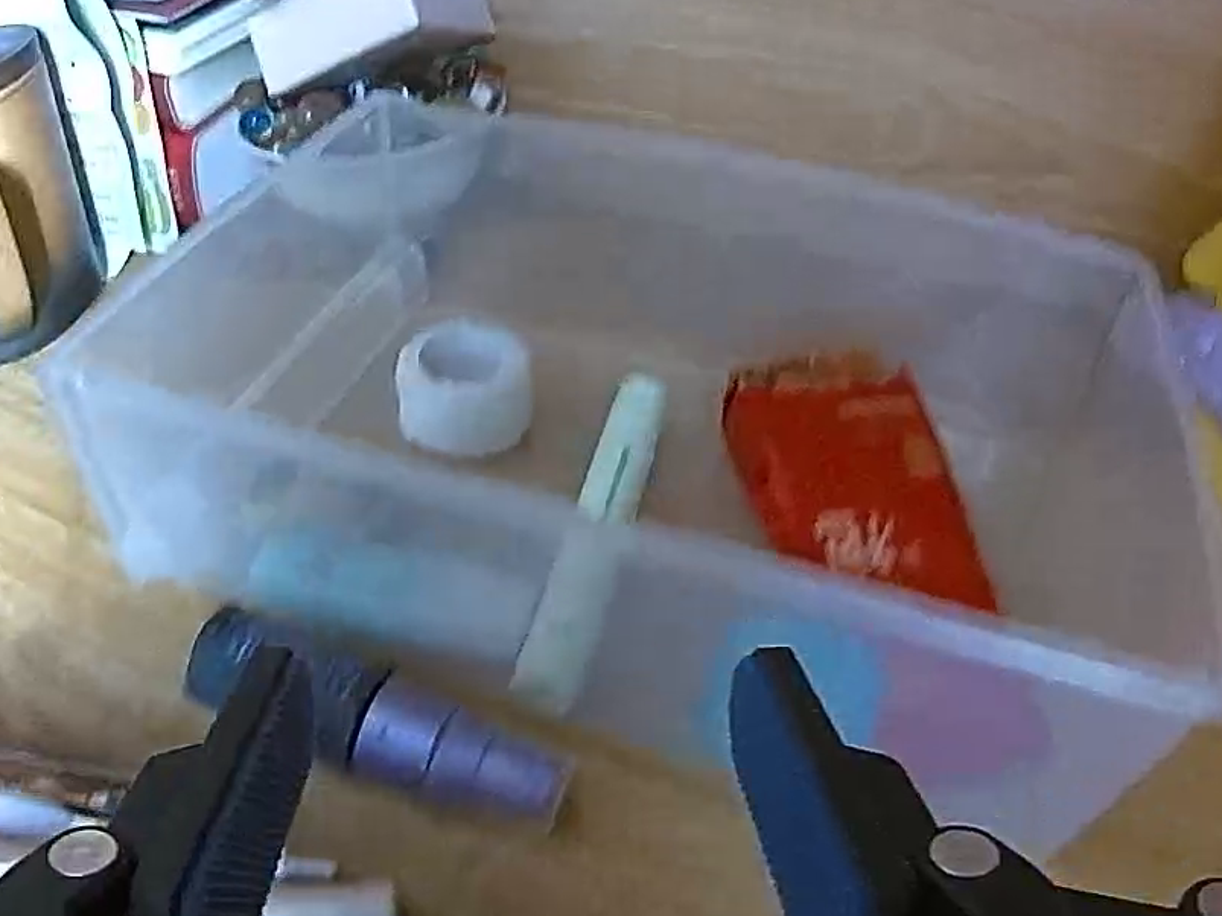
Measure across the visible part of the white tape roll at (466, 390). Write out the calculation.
True size ≈ 3.9 cm
Edge pixels: (394, 389), (533, 389)
Size in the image = 533 - 394 = 139 px
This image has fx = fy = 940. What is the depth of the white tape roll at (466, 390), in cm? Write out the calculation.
Depth = focal length × true size / size in the image = 940 × 3.9 / 139 = 26.4 cm
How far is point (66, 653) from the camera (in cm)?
22.8
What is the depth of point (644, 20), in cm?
34.6
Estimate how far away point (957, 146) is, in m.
0.323
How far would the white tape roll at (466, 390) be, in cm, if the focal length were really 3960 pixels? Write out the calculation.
Depth = focal length × true size / size in the image = 3960 × 3.9 / 139 = 111.1 cm
